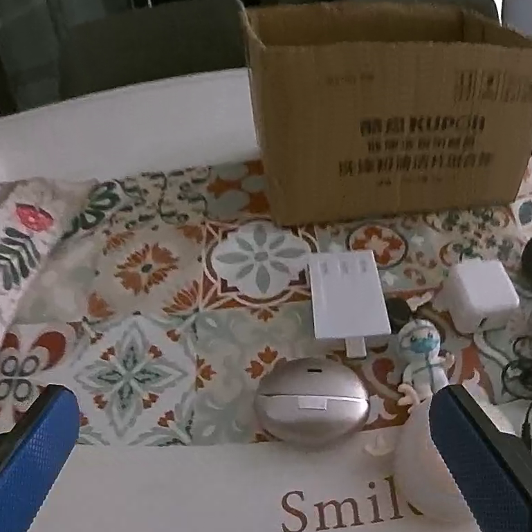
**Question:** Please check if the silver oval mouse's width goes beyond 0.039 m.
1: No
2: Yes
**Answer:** 2: Yes

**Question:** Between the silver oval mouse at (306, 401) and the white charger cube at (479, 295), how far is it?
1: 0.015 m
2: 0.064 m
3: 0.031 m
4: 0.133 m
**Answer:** 4: 0.133 m

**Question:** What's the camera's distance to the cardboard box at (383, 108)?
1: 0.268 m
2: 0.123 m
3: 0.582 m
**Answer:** 1: 0.268 m

